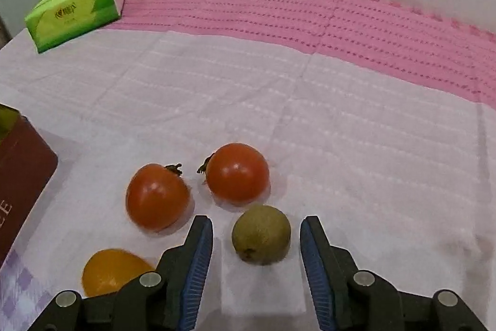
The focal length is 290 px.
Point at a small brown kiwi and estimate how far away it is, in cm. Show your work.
Position in the image: (261, 234)
Opposite edges: (231, 229), (290, 239)
Size in the image = √((290 − 231)² + (239 − 229)²) = 60 px
Actual size ≈ 2.6 cm
Distance = focal length × actual size ÷ size in the image = 290 × 2.6 ÷ 60 = 12.6 cm
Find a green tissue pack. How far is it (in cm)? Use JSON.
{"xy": [73, 14], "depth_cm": 29.2}
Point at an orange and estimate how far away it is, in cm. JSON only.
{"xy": [112, 272], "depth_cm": 10.1}
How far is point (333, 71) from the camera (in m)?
0.211
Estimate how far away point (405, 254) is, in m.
0.123
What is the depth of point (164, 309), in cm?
6.9
